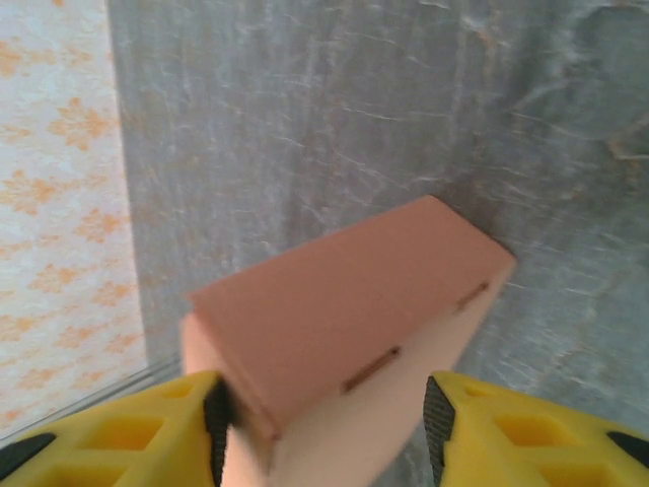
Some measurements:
Q1. Which is the closer of the two, the point at <211, 159> or the point at <248, 140>?
A1. the point at <248, 140>

Q2. Give the 3D distance separating the point at <28, 264> and the point at <498, 178>. Answer in cm.
A2. 54.3 cm

Q3. Pick the nearer of the point at <481, 419> and the point at <390, 85>.
A3. the point at <481, 419>

Q4. How far is the point at <20, 222> from me, looking through this camera (cm)?
A4. 43.4 cm

